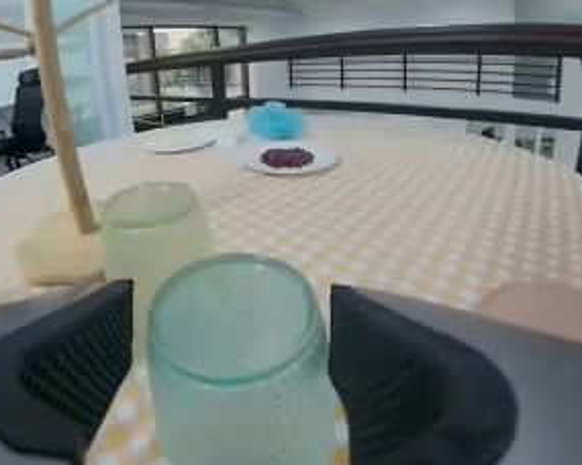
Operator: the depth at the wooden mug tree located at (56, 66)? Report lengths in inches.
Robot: 7.7 inches
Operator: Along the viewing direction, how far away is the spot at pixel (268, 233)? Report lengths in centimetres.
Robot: 31.3 centimetres
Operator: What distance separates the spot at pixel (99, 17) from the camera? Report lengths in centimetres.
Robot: 120.2 centimetres
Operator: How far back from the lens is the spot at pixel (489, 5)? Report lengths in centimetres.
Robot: 436.3 centimetres
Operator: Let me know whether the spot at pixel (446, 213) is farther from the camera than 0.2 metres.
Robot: yes
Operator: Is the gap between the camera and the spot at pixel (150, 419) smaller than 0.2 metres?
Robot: yes
